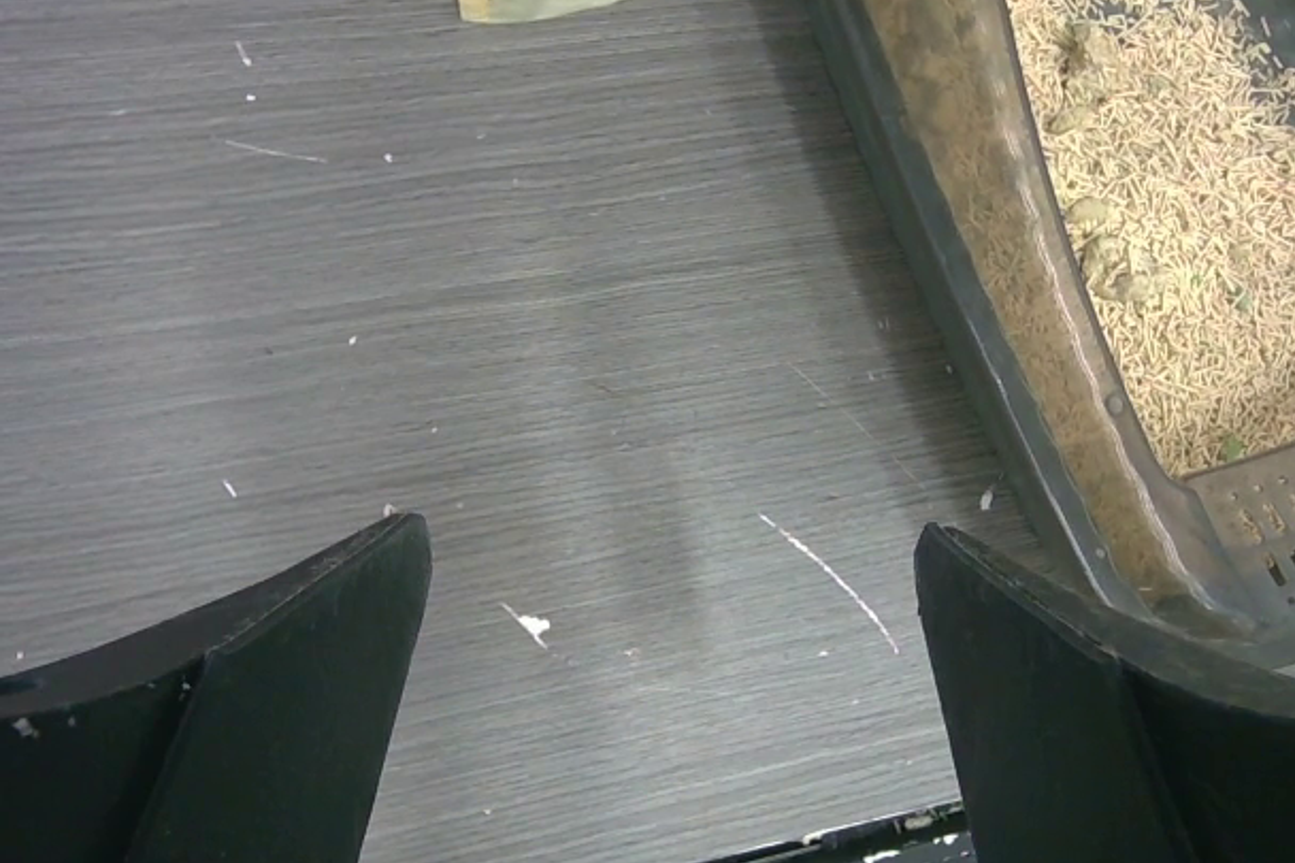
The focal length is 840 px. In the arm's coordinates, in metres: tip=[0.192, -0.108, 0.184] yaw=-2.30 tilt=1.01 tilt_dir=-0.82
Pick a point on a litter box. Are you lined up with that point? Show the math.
Litter box: pixel (1238, 555)
Going straight down, the gripper lands at: (605, 538)
Error right in the image ≈ 0.202 m
Error up in the image ≈ -0.003 m
Image right, in the arm's axes = (cos(yaw), sin(yaw)) = (cos(-2.30), sin(-2.30)) = (-0.666, -0.746)
Image up, in the arm's axes = (-sin(yaw), cos(yaw)) = (0.746, -0.666)
Move = error right × image right + error up × image up = 0.202 × (-0.666, -0.746) + (-0.003) × (0.746, -0.666) = (-0.137, -0.149) m
Target = tip + move = (0.192, -0.108) + (-0.137, -0.149) = (0.055, -0.257) m
Length of the move = √((-0.137)² + (-0.149)²) = 0.202 m
Lined up (within 0.02 m)? 0.202 ≥ 0.02, so no
